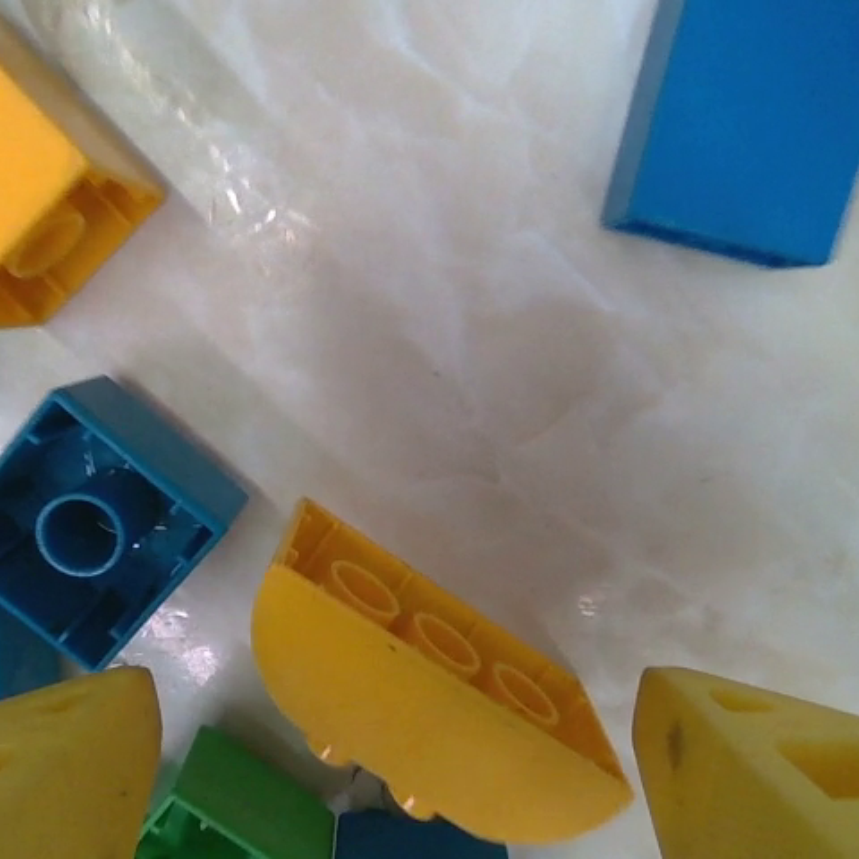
Looking at this image, which object is closer to the gripper's fingertips: the blue block @ <761, 126> or the upturned blue brick @ <90, 519>?
1. the blue block
2. the upturned blue brick

2.

Measured against the blue block @ <761, 126>, does the curved yellow brick @ <421, 689> sit left or right in the frame?
1. right
2. left

2.

Direction in the image for moving the curved yellow brick @ <421, 689> to the upturned blue brick @ <90, 519>? Pick up or down.
1. up
2. down

1.

